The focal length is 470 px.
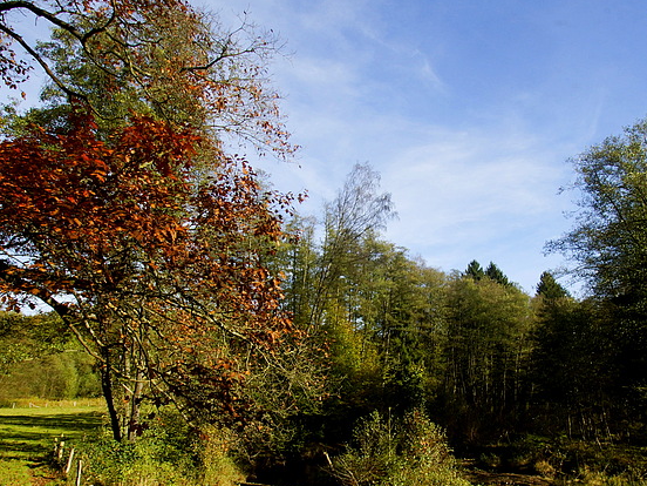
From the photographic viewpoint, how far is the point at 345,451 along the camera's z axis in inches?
661

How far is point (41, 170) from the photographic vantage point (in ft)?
15.3

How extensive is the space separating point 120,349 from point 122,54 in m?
3.43

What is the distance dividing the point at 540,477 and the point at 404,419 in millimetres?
5366

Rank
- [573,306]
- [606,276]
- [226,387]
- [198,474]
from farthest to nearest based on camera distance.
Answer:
1. [573,306]
2. [198,474]
3. [606,276]
4. [226,387]

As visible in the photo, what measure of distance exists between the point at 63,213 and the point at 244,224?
1962mm

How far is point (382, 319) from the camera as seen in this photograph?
29851 millimetres

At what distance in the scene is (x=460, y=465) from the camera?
696 inches

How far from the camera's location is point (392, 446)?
14273 millimetres

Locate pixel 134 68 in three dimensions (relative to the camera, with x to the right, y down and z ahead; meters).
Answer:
(-2.17, -2.00, 6.13)

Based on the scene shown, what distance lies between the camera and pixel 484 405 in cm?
2673

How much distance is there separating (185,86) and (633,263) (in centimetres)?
1024

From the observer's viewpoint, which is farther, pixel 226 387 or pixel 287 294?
pixel 287 294

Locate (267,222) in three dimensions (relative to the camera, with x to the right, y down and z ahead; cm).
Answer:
(-63, -22, 588)

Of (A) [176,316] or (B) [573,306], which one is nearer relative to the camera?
(A) [176,316]

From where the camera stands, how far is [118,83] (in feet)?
21.7

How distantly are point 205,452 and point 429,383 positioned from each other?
1321cm

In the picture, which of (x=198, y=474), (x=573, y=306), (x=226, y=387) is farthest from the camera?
(x=573, y=306)

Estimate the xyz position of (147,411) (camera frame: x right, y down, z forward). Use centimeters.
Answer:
(-563, 554, 1568)

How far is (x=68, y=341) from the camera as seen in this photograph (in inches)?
621

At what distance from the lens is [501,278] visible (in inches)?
1838

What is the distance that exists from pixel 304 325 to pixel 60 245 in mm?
14021

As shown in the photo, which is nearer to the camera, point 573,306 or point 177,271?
point 177,271
